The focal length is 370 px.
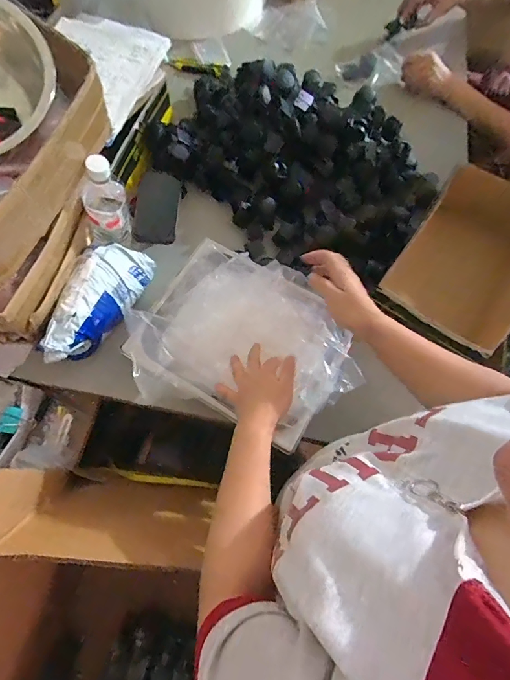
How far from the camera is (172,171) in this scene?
0.78m

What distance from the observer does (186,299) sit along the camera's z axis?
2.012 feet

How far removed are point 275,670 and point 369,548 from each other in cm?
10.5

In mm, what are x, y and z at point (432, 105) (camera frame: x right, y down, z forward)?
(445, -586, 922)

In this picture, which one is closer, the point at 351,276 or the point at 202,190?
the point at 351,276

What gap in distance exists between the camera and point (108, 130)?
1.909ft

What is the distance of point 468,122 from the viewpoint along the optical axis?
0.93m

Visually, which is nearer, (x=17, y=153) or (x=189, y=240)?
(x=17, y=153)

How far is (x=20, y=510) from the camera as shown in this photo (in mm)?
498

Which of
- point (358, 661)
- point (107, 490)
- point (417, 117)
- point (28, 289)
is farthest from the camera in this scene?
point (417, 117)

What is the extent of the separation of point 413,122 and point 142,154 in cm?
69.4

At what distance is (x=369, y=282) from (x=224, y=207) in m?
0.35

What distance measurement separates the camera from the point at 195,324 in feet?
1.96

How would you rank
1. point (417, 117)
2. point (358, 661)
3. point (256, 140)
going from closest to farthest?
point (358, 661) → point (256, 140) → point (417, 117)

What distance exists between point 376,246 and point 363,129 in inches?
10.21

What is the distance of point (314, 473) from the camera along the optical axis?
363 mm

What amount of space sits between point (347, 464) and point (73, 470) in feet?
1.57

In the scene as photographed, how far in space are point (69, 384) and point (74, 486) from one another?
17.6cm

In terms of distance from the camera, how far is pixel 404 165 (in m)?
0.76

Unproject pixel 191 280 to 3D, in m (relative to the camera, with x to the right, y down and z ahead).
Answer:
(-0.108, -0.101, 0.629)

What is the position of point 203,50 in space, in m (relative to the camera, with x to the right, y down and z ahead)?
(-0.134, -0.753, 0.958)

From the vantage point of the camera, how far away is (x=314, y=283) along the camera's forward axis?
48.9 cm

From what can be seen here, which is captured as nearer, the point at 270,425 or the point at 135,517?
the point at 270,425
